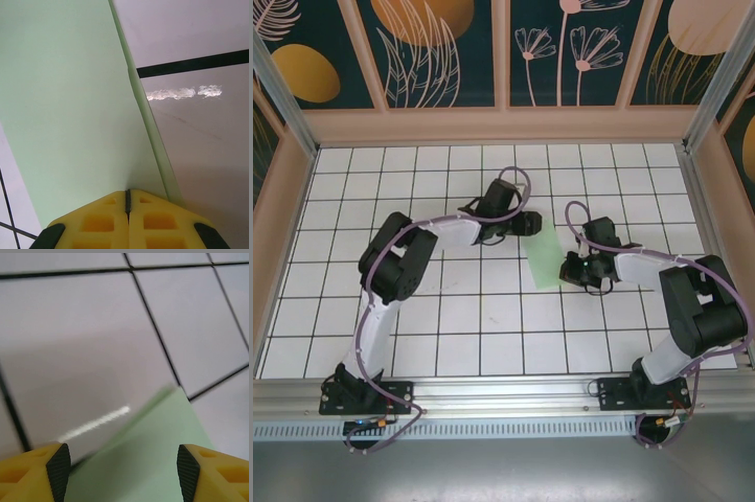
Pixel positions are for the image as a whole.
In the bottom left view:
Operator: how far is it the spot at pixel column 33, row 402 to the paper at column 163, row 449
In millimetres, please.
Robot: 79 mm
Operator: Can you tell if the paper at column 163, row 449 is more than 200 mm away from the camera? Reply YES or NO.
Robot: NO
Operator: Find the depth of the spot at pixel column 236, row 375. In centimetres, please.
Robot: 17.6 cm
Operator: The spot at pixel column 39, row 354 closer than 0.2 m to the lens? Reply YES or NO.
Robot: YES
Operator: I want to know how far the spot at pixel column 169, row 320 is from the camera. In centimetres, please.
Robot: 15.1 cm
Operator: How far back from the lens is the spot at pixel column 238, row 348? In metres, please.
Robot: 0.187 m
